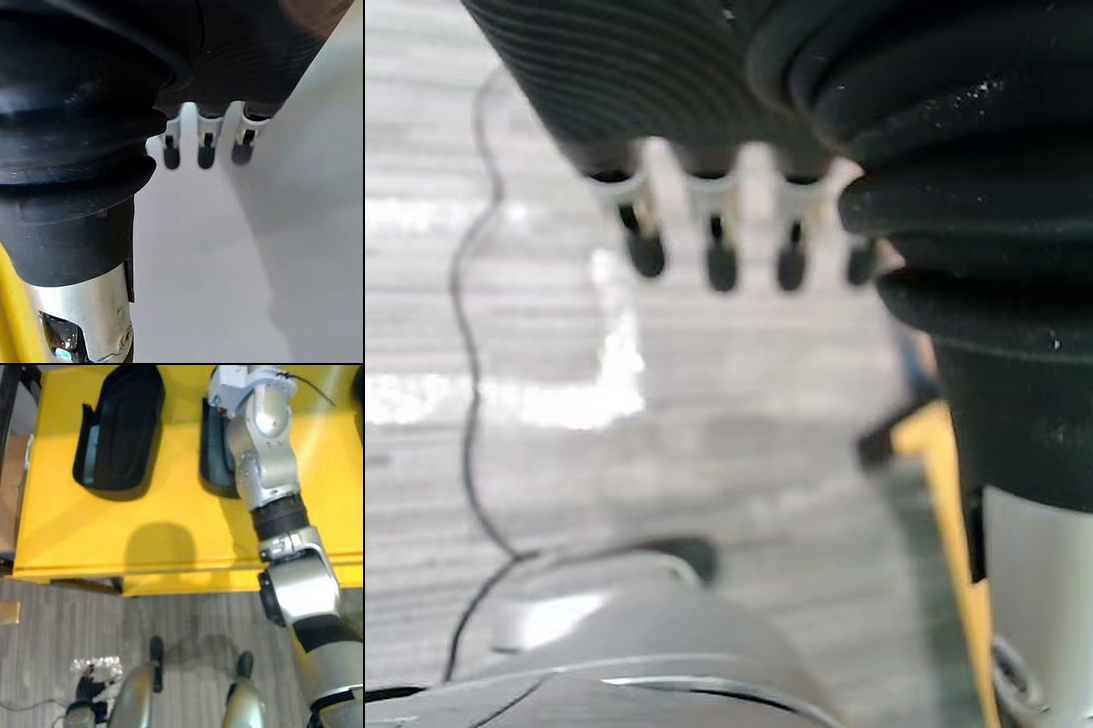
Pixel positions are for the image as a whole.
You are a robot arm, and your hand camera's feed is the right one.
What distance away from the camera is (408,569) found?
1.446 ft

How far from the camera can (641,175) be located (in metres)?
0.13

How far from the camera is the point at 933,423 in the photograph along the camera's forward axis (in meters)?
0.45

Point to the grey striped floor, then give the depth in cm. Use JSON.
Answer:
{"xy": [392, 503], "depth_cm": 46.1}

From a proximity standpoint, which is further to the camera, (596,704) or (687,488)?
(687,488)

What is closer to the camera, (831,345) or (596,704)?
(596,704)

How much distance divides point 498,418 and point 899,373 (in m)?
0.51

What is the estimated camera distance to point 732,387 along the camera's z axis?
0.58 metres

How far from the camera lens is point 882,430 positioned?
600 mm

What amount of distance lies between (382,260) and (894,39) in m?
0.67

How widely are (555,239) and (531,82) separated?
57.7 centimetres

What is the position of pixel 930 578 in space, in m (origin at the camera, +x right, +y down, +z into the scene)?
(0.239, 0.255, 0.533)

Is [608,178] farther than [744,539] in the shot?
No

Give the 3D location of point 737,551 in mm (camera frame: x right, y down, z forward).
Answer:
(11, 209, 505)

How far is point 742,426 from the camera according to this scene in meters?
0.57

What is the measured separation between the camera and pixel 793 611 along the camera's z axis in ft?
1.61

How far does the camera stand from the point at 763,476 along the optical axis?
21.48 inches

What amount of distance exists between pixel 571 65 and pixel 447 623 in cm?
51.2
